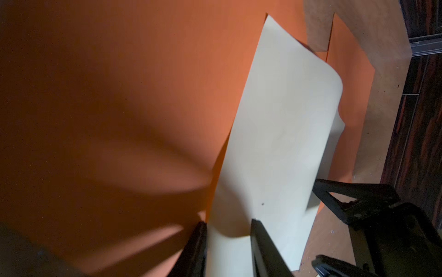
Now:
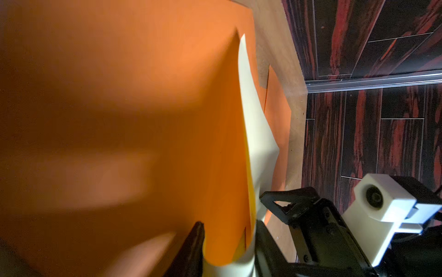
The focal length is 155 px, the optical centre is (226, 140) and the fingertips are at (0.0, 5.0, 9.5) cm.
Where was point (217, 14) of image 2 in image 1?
out of view
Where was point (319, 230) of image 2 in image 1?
[393, 240]
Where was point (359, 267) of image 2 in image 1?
out of view
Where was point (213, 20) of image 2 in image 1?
out of view
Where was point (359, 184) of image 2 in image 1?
out of view
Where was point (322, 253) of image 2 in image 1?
[392, 268]
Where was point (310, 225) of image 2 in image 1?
[380, 231]
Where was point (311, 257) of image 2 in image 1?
[374, 268]
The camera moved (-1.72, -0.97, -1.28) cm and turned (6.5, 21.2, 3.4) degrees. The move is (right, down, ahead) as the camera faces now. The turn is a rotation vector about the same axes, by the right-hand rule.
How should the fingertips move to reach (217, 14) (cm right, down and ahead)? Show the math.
Match in image 1: out of view, so can't triangulate
Depth: about 9.7 cm
Right of the camera: about -0.6 cm
Down from the camera: about -7.3 cm
Offset = (right, down, depth) - fingertips = (-0.6, -7.3, 9.7) - (0.0, 5.0, 9.5) = (-0.6, -12.3, 0.2) cm
Between the fingers? no
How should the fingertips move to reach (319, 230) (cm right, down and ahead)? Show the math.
Match in image 1: (393, 240)
Lens distortion: small
With the camera's turn undone = (393, 240) rotated by (-6.5, -21.2, -3.4) degrees = (312, 229)
Disparity in x = 312 - 319 = -7 px, too small to triangulate
Depth: about 20.1 cm
Right of the camera: about 12.1 cm
Down from the camera: about 11.0 cm
Offset = (right, down, depth) - fingertips = (12.1, 11.0, 20.1) - (0.0, 5.0, 9.5) = (12.1, 6.0, 10.6) cm
Between the fingers? no
